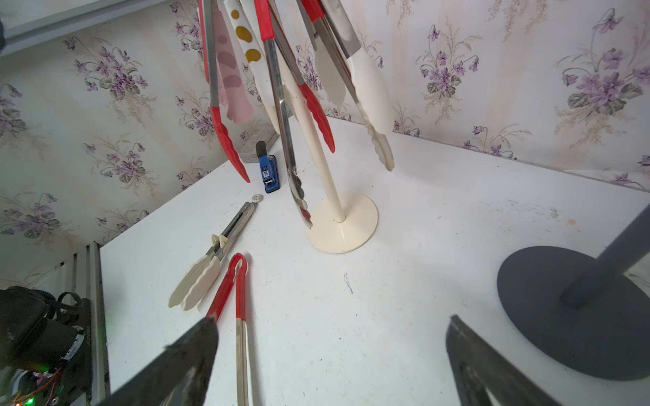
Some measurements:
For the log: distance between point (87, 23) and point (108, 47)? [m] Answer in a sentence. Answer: The Euclidean distance from point (87, 23) to point (108, 47) measures 0.053m.
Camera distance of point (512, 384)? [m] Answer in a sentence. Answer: In camera coordinates, point (512, 384) has a depth of 0.061m.
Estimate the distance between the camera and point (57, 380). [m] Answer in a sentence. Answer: From the look of it, point (57, 380) is 0.350m from the camera.
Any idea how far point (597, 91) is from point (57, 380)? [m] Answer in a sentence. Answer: The 3D distance between point (597, 91) and point (57, 380) comes to 0.925m.
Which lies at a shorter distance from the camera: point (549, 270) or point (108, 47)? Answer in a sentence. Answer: From the camera's viewpoint, the closer of point (549, 270) and point (108, 47) is point (549, 270).
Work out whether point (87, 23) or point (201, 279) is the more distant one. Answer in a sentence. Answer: Looking at point (87, 23) and point (201, 279), the one further back is point (87, 23).
